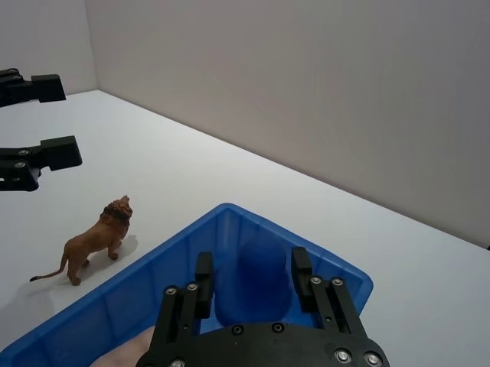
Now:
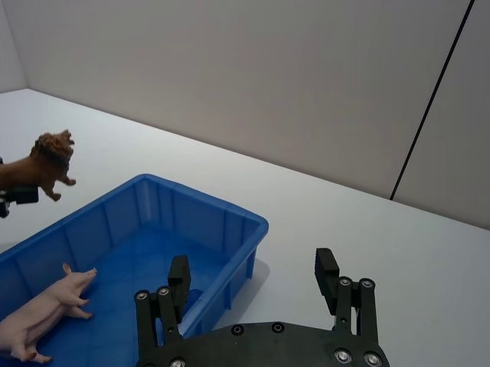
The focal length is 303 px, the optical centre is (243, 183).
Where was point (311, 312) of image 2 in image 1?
out of view
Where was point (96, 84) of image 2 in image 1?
[165, 90]
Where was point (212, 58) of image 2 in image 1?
[294, 74]
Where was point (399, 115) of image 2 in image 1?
out of view
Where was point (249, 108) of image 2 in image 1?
[328, 131]
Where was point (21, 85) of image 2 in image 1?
[92, 86]
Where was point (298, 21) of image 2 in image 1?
[404, 41]
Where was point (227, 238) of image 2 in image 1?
hidden
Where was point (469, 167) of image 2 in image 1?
out of view
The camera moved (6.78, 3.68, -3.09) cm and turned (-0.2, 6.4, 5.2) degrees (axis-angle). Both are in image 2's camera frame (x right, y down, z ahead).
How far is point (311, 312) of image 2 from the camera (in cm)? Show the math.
In image 1: out of view, so can't triangulate
Estimated depth ≈ 30.8 cm
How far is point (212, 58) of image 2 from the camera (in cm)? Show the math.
In image 1: (294, 74)
Lens distortion: small
With the camera's turn undone = (294, 74) rotated by (0.2, -6.4, -5.2) degrees = (250, 71)
Disparity in x = 250 - 212 = 38 px
Pixels from centre = 250 - 243 = 7 px
Depth = (focal length * move right - pixels from centre * move ahead) / disparity = (303 * 6.78 - 7 * (-3.09)) / 38 = (2054.34 - (-21.63)) / 38 = 2075.97 / 38 = 54.6 cm
